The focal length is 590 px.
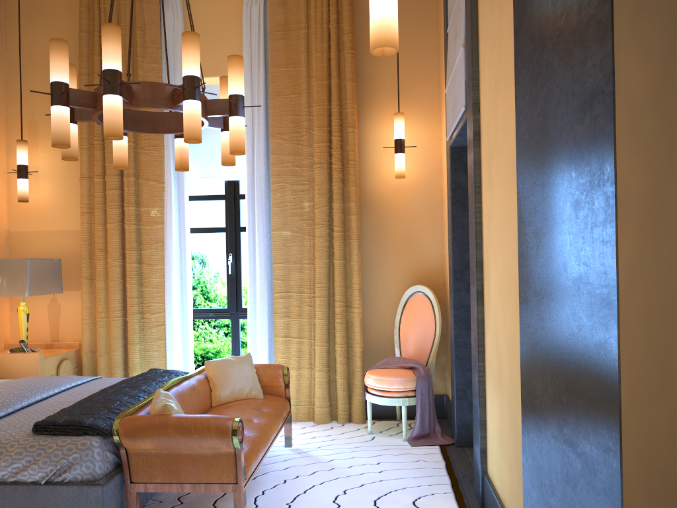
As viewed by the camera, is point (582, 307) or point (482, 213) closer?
point (582, 307)

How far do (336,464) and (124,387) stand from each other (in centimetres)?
144

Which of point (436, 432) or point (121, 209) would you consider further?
point (121, 209)

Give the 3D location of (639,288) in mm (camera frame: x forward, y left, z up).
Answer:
(731, -375, -28)

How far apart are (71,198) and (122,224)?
613mm

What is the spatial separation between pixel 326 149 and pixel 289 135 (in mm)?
349

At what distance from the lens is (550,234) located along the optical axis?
1105mm

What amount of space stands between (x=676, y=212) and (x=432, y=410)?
4.01 metres

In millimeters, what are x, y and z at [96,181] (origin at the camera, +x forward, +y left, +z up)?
(5013, 2072, 725)

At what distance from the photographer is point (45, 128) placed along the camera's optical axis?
5.27 m

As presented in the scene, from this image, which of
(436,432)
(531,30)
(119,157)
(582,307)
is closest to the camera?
(582,307)

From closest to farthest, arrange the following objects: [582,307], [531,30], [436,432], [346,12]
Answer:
[582,307]
[531,30]
[436,432]
[346,12]

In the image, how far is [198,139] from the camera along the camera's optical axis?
2.87 m

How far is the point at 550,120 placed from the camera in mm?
1090

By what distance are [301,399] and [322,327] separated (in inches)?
26.1

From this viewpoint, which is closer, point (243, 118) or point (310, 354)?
point (243, 118)

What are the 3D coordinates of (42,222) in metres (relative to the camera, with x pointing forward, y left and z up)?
(5.28, 2.66, 0.39)

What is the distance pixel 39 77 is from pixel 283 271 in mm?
2840

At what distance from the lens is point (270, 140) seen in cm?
497

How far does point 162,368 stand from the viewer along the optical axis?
5063 millimetres

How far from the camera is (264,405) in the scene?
3.94 metres

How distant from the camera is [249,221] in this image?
198 inches

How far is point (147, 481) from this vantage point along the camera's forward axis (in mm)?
2847
